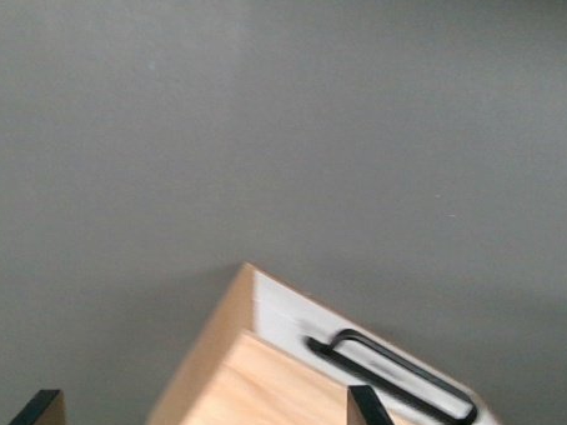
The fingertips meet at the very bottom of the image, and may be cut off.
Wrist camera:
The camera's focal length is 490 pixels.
(1) the handle at (409, 365) less than 60 cm from the end effector fingertips
(Y/N)
Solution: Y
